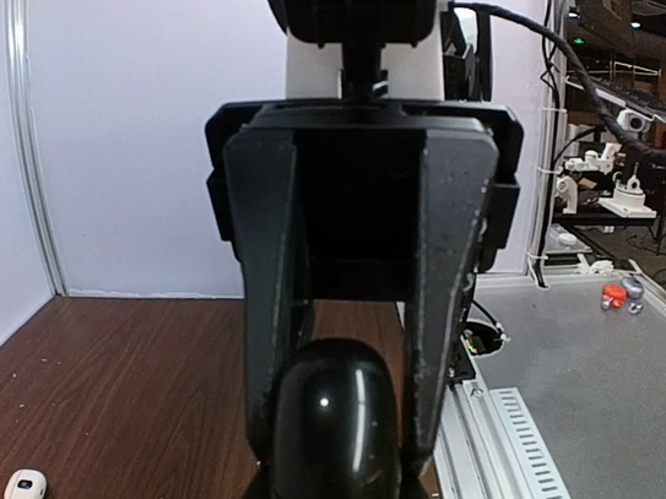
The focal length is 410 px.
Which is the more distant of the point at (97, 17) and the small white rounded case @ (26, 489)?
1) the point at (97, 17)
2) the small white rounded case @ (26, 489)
1
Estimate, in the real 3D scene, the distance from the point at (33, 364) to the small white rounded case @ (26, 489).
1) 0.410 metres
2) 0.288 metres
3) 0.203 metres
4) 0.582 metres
2
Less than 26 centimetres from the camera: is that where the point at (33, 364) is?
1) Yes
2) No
2
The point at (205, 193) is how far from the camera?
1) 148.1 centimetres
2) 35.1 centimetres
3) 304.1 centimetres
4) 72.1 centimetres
4
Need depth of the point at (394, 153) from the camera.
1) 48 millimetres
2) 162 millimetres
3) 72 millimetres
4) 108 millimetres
4
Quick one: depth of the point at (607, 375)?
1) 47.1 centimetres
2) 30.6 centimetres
1
